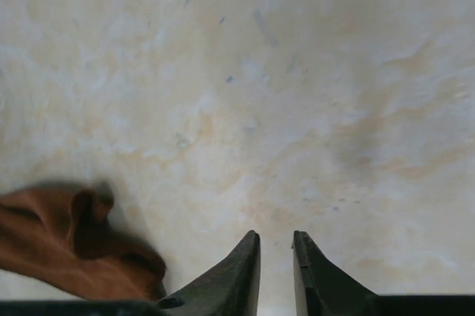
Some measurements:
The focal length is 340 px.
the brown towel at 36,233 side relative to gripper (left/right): Left
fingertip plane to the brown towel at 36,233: 105 mm
